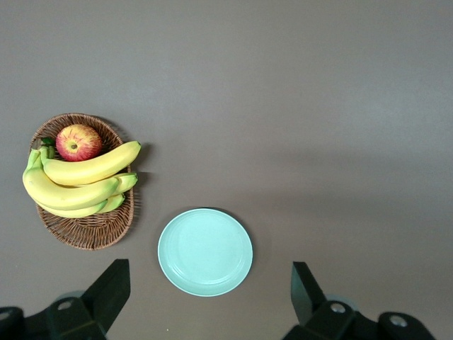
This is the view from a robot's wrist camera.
What lateral correction lines the TCP up with the plate at pixel (205,251) (meters)? Round it. Format: JSON Use signs: + is right.
Answer: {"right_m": -0.04}
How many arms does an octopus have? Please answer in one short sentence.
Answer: An octopus has eight arms.
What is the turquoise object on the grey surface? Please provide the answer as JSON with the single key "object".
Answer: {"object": "plate"}
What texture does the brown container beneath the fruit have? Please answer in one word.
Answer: Woven
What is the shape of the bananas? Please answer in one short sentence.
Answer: The bananas are long and curved.
